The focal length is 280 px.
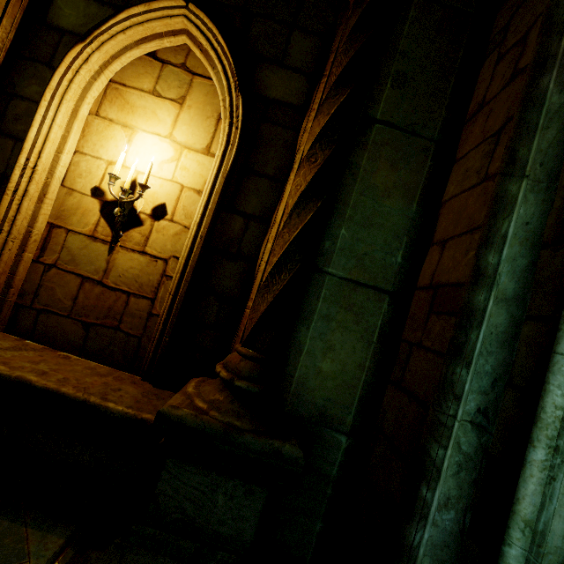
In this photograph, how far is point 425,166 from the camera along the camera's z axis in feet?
8.04

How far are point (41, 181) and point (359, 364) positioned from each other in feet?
12.4

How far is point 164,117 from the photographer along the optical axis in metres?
3.25

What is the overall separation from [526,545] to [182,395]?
7.11 feet

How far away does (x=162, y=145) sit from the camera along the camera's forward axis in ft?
10.6

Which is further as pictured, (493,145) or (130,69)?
(130,69)

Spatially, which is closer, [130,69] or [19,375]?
[19,375]

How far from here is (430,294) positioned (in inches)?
78.0

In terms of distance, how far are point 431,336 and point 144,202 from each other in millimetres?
3130

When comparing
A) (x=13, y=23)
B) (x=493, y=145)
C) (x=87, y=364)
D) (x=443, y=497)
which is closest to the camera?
(x=443, y=497)

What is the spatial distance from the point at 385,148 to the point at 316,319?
5.24 ft

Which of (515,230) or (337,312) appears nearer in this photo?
(515,230)

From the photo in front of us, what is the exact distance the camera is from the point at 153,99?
3.26 meters

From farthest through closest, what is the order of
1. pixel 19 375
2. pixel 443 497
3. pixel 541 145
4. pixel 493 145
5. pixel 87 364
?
1. pixel 87 364
2. pixel 19 375
3. pixel 493 145
4. pixel 541 145
5. pixel 443 497

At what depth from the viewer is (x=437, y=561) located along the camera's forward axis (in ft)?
4.47

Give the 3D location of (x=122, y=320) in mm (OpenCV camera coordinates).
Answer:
(-1757, 423, 3115)

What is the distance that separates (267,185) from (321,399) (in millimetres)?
2174

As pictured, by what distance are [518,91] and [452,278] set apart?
121 cm

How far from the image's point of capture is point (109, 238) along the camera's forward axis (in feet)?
10.4

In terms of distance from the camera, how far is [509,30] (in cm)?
208

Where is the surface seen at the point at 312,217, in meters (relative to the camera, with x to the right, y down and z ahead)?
(0.28, -0.59, 2.56)

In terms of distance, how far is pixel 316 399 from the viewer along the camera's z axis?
7.61 ft

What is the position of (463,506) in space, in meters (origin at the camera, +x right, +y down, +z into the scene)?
(0.87, 1.07, 1.35)
